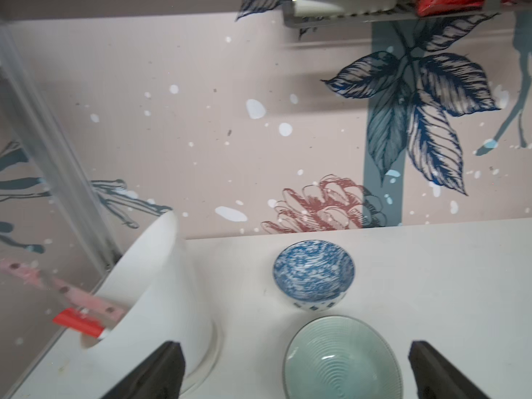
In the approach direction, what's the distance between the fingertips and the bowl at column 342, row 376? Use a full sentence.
The axial distance from the jaws to the bowl is 3.8 inches.
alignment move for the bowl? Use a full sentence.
To center the bowl on the tool axis, the gripper moves 1.9 inches to the right and 6.9 inches down.
